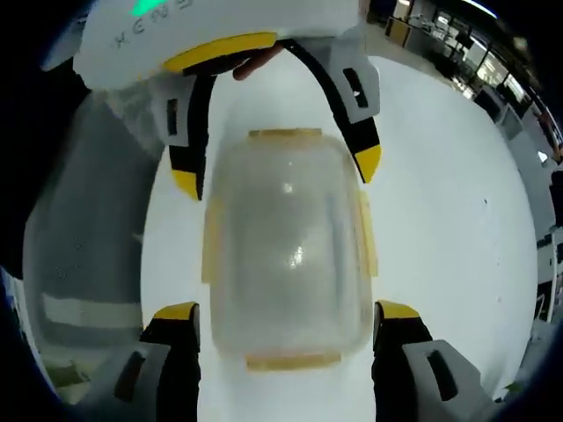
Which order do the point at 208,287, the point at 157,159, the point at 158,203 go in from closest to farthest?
the point at 208,287
the point at 158,203
the point at 157,159

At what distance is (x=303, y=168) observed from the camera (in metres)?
0.22

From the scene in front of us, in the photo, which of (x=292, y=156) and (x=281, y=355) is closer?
(x=281, y=355)

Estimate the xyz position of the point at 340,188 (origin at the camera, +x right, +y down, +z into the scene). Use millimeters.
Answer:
(66, -33, 212)

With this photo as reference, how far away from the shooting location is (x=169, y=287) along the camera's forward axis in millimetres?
180

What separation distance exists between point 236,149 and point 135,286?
241 millimetres

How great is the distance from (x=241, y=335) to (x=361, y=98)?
21.9cm

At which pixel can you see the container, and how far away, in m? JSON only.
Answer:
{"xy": [286, 247], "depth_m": 0.190}

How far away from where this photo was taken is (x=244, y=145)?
0.768 feet

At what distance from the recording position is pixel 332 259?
0.19 metres

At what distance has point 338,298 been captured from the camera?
0.563ft

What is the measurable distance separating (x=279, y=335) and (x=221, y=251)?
10.6 centimetres

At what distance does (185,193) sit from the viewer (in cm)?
21.6

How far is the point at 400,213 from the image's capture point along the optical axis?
0.20 metres

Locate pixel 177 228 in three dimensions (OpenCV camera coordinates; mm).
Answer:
(-132, 14, 202)

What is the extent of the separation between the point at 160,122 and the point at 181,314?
0.10 meters

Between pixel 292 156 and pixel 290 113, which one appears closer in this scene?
pixel 292 156

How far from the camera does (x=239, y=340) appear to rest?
16.1cm
